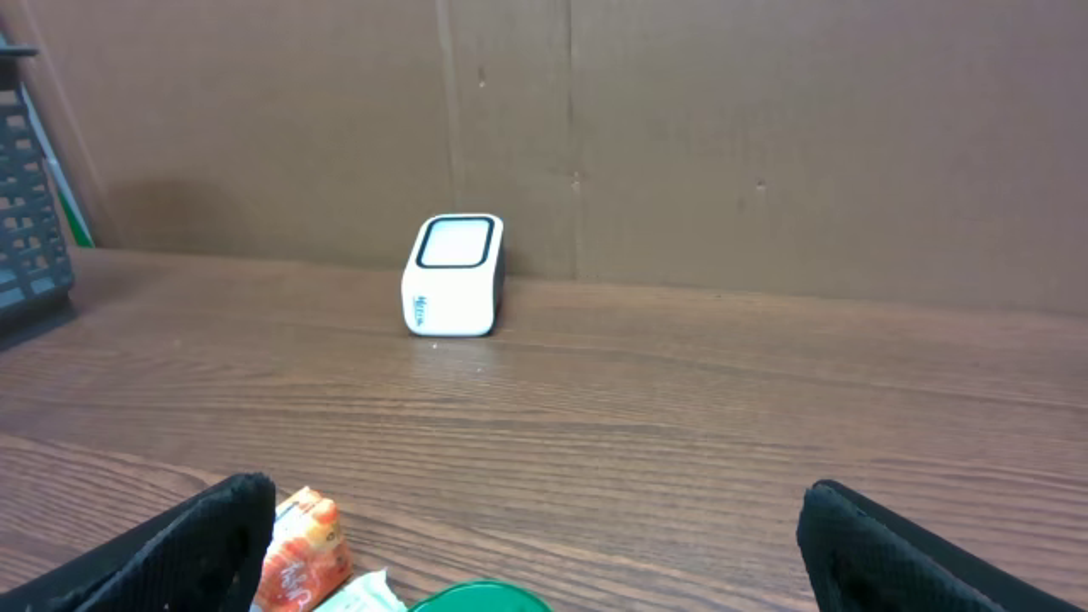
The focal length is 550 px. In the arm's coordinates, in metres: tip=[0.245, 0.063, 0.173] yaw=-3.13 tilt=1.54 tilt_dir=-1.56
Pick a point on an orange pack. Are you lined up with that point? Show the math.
Orange pack: at (308, 560)
Where the gripper would land if it went straight down: below the image
Offset right in the image: about -0.122 m
Offset up in the image: about 0.116 m
Image right, in the arm's axes = (cos(yaw), sin(yaw)) = (cos(-3.13), sin(-3.13)) = (-1.000, -0.012)
Image up, in the arm's axes = (-sin(yaw), cos(yaw)) = (0.012, -1.000)
Move = offset right * image right + offset up * image up = -0.122 * (-1.000, -0.012) + 0.116 * (0.012, -1.000) = (0.123, -0.115) m
New position = tip + move = (0.245, 0.063) + (0.123, -0.115) = (0.368, -0.052) m
Distance to move = sqrt(0.123^2 + (-0.115)^2) = 0.168 m
Lined up (within 0.02 m)? 0.168 >= 0.02, so no
